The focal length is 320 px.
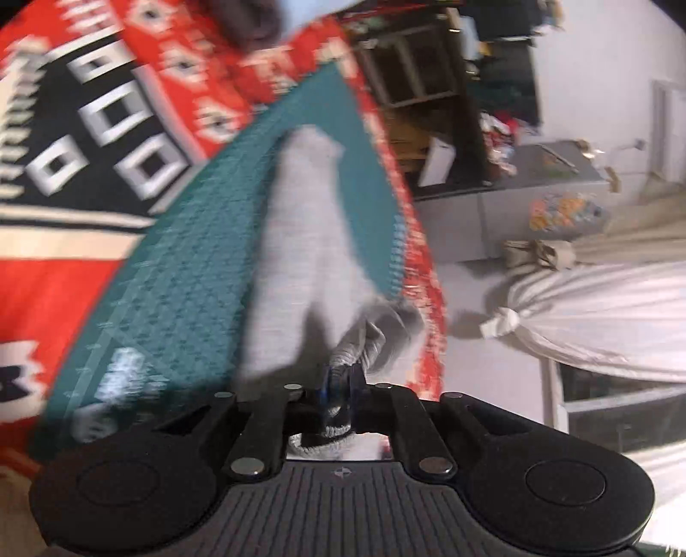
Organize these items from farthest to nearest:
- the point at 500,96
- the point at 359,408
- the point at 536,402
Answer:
the point at 536,402
the point at 500,96
the point at 359,408

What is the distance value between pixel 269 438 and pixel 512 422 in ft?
0.209

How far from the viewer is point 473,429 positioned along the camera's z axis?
7.1 centimetres

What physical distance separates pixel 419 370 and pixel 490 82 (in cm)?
149.6

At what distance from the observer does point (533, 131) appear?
1.622 meters

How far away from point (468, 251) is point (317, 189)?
1.895 metres

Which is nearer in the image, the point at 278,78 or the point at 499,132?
the point at 278,78

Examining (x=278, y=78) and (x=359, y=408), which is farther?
(x=278, y=78)

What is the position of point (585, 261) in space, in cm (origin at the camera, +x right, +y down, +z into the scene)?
(146.0, -22.8, 151.1)

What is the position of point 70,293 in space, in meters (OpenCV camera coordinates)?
(-0.100, -0.002, 0.085)

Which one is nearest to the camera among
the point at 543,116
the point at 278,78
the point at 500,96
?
the point at 278,78

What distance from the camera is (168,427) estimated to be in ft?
0.224

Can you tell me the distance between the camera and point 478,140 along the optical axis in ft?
4.562

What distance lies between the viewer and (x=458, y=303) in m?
1.894

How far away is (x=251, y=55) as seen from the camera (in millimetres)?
181

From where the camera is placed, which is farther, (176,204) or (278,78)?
(278,78)

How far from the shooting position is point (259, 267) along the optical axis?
17.5cm

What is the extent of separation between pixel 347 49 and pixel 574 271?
5.944ft

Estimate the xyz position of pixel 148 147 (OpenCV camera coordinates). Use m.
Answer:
(-0.091, -0.071, 0.116)

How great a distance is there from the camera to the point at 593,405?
49.56 inches

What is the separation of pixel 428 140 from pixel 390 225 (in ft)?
4.551

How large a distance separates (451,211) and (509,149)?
51.0 cm

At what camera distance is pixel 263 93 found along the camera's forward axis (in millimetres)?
195
